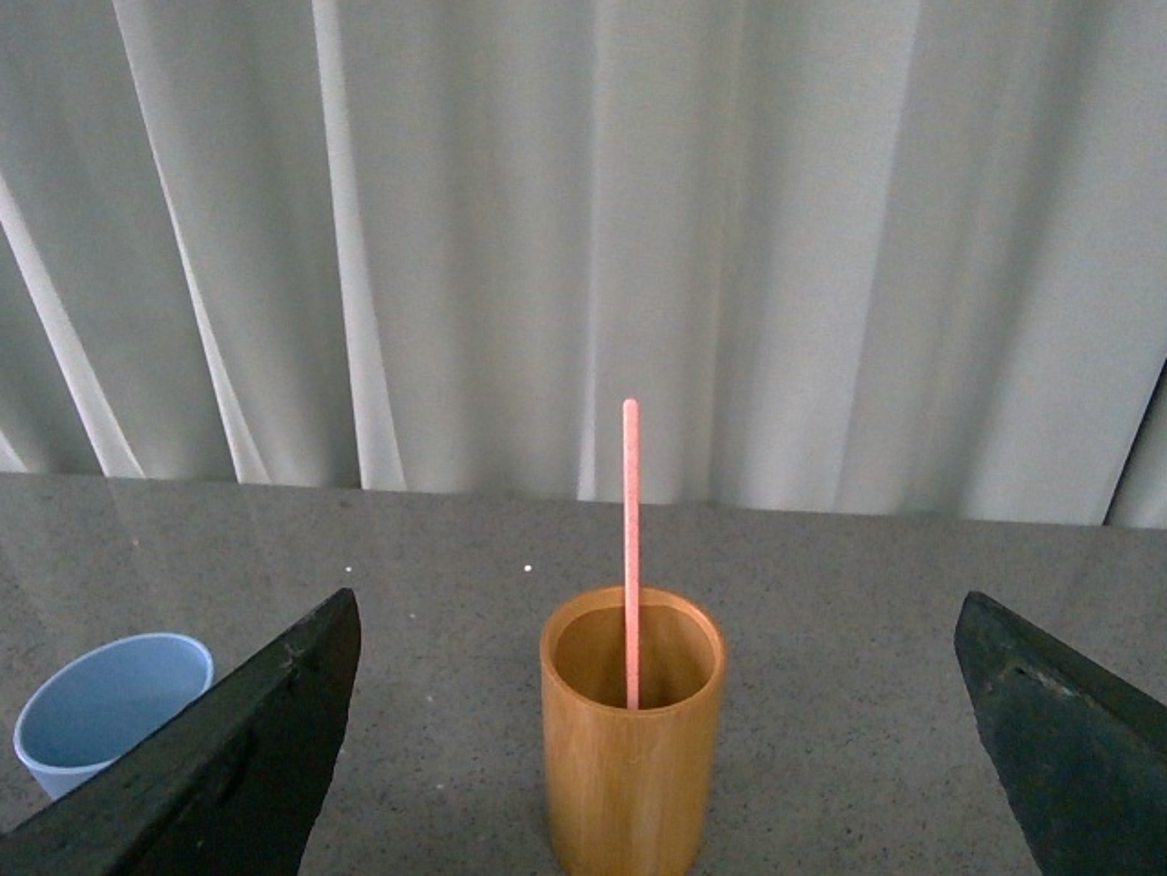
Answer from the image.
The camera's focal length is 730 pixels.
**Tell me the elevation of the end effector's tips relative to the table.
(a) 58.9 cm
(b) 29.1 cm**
(b) 29.1 cm

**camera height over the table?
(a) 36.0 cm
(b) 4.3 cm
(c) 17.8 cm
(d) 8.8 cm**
(a) 36.0 cm

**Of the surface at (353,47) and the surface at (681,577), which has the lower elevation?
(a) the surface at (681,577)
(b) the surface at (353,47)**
(a) the surface at (681,577)

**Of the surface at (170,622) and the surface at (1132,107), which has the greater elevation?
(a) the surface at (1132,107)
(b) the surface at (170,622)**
(a) the surface at (1132,107)

